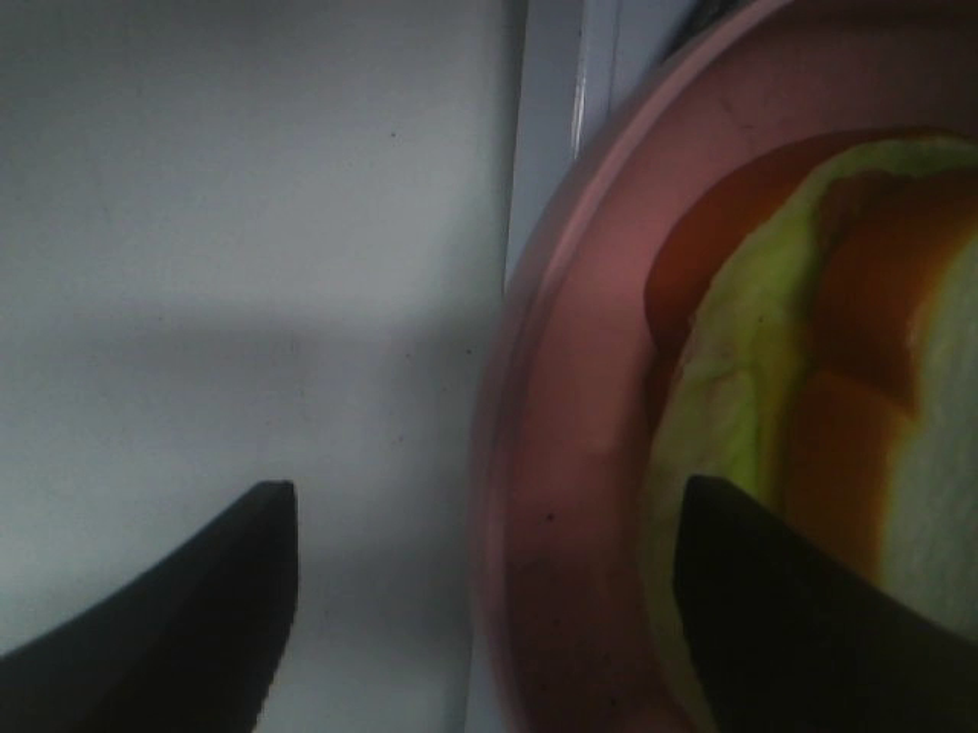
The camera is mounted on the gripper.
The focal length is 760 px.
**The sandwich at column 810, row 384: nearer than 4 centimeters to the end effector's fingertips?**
no

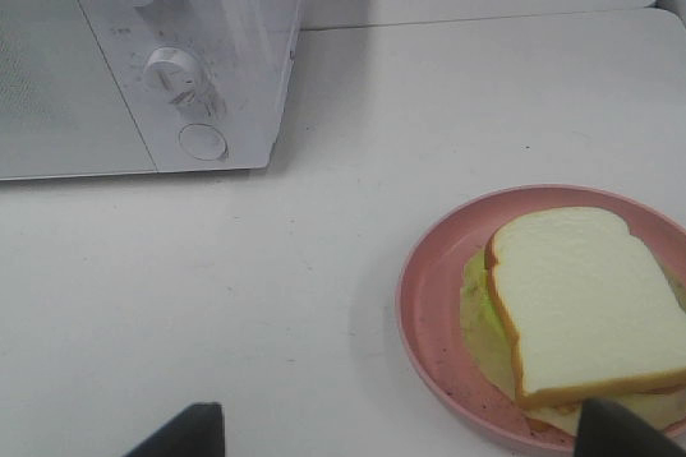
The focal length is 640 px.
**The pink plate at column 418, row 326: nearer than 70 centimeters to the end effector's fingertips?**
yes

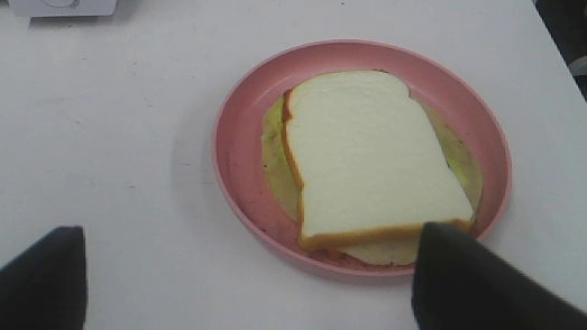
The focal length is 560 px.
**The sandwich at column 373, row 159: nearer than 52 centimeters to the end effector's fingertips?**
yes

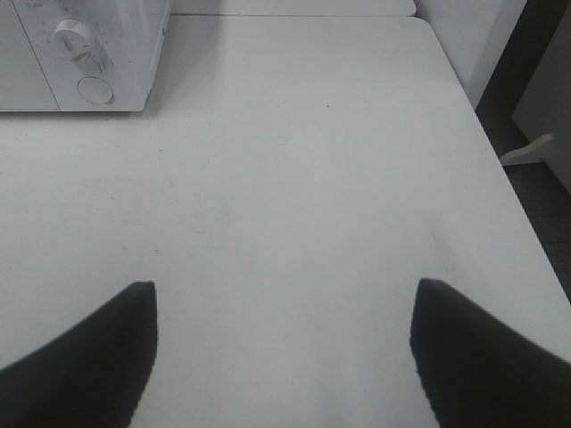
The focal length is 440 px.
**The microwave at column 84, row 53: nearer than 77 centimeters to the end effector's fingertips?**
yes

